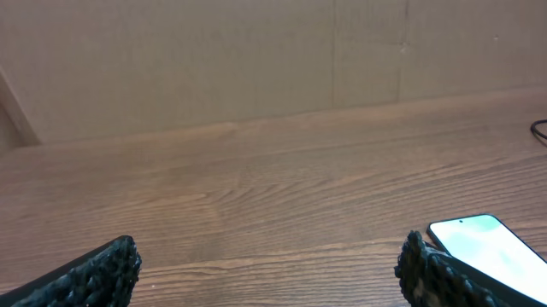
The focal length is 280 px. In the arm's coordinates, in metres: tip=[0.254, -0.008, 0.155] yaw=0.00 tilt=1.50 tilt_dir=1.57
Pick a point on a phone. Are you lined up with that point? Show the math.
Phone: pixel (475, 238)
Where the gripper would land if lowered vertically: below the picture
Gap right in the picture ~ 0.191 m
Gap up in the picture ~ 0.131 m
Picture right, in the arm's axes = (cos(yaw), sin(yaw)) = (cos(0.00), sin(0.00)) = (1.000, 0.000)
Picture up, in the arm's axes = (-sin(yaw), cos(yaw)) = (0.000, 1.000)
Move = gap right * picture right + gap up * picture up = 0.191 * (1.000, 0.000) + 0.131 * (0.000, 1.000) = (0.191, 0.131) m
Target = tip + move = (0.254, -0.008) + (0.191, 0.131) = (0.445, 0.123) m
Length of the move = sqrt(0.191**2 + 0.131**2) = 0.232 m
Lined up (within 0.02 m)? 0.232 >= 0.02, so no
